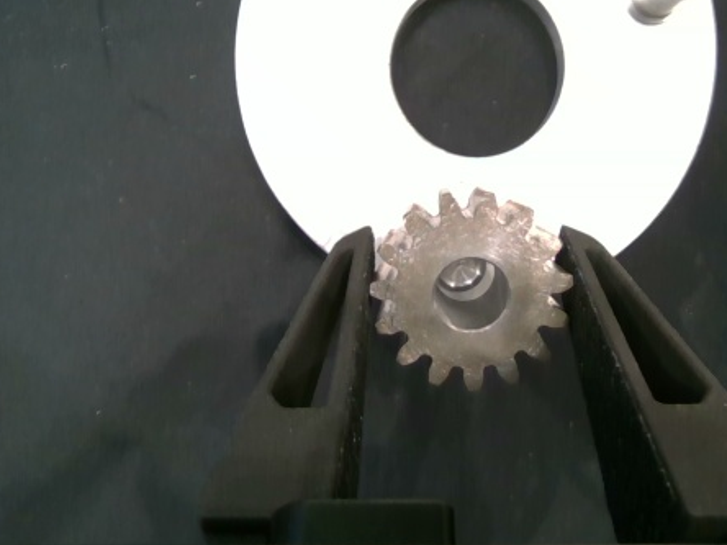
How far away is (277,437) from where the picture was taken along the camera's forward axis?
0.073m

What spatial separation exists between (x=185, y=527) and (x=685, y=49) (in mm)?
216

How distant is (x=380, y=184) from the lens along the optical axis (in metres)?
0.155

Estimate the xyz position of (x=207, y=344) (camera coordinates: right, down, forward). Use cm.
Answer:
(-4.9, 2.3, 17.4)

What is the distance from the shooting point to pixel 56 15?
16.3cm

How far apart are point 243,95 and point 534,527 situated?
0.164 metres

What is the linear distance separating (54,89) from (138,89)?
2.5cm

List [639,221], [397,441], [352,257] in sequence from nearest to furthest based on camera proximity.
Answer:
1. [352,257]
2. [639,221]
3. [397,441]

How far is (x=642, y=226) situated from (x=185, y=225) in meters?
0.138

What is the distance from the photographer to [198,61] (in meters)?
0.161

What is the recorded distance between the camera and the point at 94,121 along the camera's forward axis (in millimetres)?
166

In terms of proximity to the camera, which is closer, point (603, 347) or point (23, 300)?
point (603, 347)

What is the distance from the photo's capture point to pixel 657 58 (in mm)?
143

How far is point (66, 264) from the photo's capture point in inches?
6.84

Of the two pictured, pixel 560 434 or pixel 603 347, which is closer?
pixel 603 347

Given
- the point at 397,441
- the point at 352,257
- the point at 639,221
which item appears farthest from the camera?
the point at 397,441

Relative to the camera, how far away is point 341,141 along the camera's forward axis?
15.4cm

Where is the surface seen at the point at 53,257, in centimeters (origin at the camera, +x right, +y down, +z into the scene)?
(-9.5, -0.5, 17.4)

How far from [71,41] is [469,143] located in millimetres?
121

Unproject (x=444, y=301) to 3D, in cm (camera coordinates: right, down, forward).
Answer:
(1.8, 0.6, 11.4)

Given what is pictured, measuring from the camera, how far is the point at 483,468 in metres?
0.171

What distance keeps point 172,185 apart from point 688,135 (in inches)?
6.06
